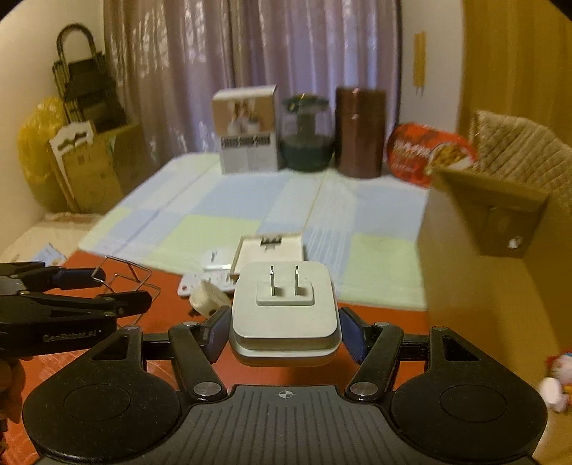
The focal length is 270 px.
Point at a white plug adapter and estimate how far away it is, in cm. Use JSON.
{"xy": [285, 307], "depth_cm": 12.5}
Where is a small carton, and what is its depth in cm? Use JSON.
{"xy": [245, 112], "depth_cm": 49.7}
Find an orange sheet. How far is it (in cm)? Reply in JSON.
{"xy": [169, 309], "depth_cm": 30.1}
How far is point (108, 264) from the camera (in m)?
0.37
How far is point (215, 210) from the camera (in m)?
0.47
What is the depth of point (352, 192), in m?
0.49
